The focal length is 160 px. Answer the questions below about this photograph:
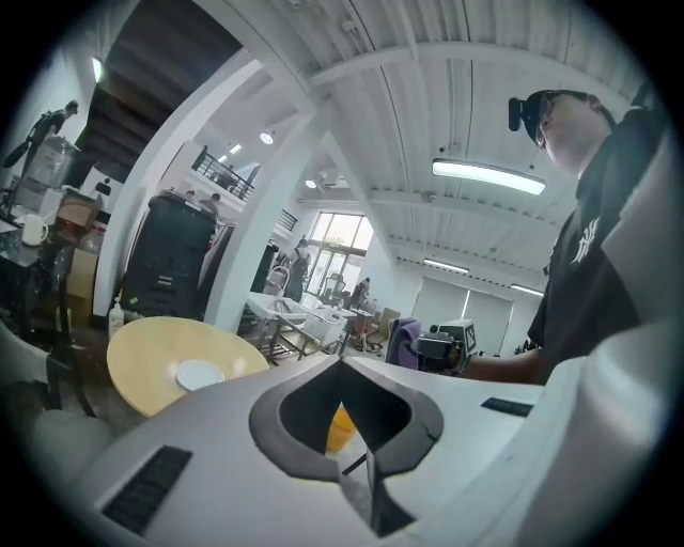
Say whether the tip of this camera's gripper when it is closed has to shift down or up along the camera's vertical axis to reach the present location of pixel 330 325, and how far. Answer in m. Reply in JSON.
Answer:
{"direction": "down", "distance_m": 0.319}

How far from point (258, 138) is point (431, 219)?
212.69 inches

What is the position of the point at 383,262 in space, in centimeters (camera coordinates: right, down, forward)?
(125.2, -37.0, 488.1)

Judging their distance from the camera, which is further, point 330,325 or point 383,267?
point 383,267

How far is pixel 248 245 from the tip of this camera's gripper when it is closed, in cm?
115.5

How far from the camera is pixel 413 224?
2.984 meters

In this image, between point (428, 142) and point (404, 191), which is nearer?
point (428, 142)

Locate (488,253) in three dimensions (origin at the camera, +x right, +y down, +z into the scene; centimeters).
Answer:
(303.3, -42.7, 266.7)

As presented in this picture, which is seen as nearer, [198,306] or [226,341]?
[226,341]

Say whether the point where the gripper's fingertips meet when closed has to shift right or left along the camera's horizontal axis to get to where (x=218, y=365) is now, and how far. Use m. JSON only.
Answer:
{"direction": "left", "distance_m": 0.418}

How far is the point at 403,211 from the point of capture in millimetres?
2669

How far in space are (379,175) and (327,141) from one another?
3.032 feet

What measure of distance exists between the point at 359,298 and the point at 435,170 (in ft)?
9.970

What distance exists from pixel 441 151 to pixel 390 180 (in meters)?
0.848

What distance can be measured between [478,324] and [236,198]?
8222 millimetres

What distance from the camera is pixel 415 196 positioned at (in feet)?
6.757

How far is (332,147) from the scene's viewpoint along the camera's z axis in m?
1.537

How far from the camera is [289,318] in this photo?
3.937 feet

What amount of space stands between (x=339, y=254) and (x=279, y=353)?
4.215 m

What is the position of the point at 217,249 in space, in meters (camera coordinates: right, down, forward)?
(-1.179, -0.235, 1.300)

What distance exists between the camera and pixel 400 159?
1.653 m

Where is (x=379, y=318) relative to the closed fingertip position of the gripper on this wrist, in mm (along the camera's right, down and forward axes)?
(1120, 1294, 4596)

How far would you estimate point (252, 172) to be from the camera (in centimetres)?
507.3

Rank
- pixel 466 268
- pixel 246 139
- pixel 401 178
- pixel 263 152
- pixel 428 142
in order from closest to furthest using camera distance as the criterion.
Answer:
1. pixel 428 142
2. pixel 401 178
3. pixel 466 268
4. pixel 246 139
5. pixel 263 152

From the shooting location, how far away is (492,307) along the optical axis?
11.642 ft

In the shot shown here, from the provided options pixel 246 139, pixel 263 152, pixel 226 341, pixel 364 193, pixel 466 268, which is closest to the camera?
pixel 226 341

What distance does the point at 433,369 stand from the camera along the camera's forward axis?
0.242 m
